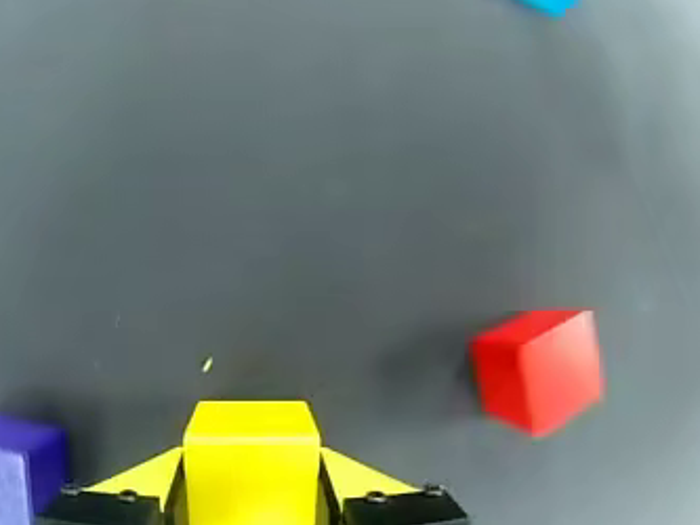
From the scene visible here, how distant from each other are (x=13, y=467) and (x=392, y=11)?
0.198 metres

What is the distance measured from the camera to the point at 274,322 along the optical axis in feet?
0.433

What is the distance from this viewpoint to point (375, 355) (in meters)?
0.139

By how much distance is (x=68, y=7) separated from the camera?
123 millimetres

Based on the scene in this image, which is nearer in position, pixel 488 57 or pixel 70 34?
pixel 70 34

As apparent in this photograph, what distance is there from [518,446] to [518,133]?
0.117 m

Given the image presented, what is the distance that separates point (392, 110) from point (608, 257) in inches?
4.29

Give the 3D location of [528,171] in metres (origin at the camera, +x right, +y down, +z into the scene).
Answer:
(0.070, -0.035, 0.159)

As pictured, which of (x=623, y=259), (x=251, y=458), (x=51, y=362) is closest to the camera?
(x=251, y=458)

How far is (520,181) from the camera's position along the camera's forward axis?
15.8cm

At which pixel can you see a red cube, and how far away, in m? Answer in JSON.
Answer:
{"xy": [534, 366], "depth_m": 0.119}

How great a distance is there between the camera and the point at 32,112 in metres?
0.118

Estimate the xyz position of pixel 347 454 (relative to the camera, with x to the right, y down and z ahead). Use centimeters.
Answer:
(0.1, 6.2, 13.4)

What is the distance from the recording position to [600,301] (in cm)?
16.3

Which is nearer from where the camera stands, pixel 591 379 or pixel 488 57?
pixel 591 379

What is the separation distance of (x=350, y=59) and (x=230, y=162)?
0.058m

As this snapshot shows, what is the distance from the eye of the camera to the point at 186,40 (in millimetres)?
133

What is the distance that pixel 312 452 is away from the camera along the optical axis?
0.091 metres
